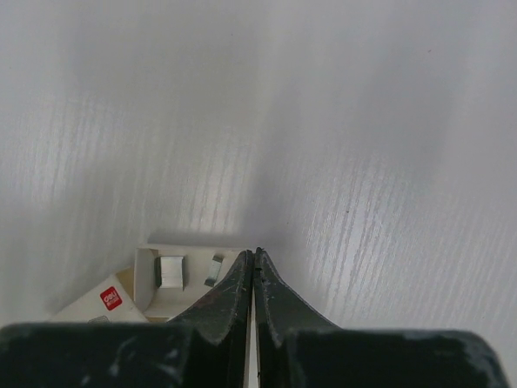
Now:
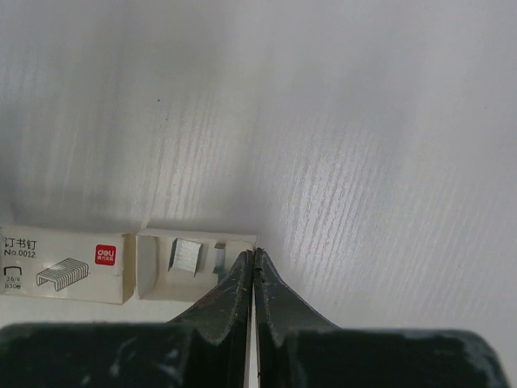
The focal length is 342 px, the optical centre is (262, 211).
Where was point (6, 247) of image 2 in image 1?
out of view
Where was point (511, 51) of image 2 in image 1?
[508, 278]
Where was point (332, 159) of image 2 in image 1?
hidden
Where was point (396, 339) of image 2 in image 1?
on the gripper
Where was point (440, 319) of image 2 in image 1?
out of view
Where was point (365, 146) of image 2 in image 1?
hidden
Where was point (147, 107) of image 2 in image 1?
hidden
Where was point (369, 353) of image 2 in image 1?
on the gripper
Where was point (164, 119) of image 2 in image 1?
hidden
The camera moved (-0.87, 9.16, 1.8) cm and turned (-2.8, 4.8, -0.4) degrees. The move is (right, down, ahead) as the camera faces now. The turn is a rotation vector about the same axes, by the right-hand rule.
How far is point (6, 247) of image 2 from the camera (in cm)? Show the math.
In image 1: out of view, so can't triangulate
Depth ≈ 13.8 cm
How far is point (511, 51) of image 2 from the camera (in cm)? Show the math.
In image 1: (508, 278)
Lens distortion: small
Without the rotation = (508, 278) rotated by (2.8, -4.8, 0.4) degrees = (465, 259)
Parallax in y = 259 − 51 = 208 px
Pixels from centre = 259 − 211 = 48 px
Depth = (focal length × move down − pixels from centre × move ahead) ÷ parallax = (342 × 9.16 − 48 × 1.8) ÷ 208 = (3132.72 − 86.4) ÷ 208 = 3046.32 ÷ 208 = 14.6 cm
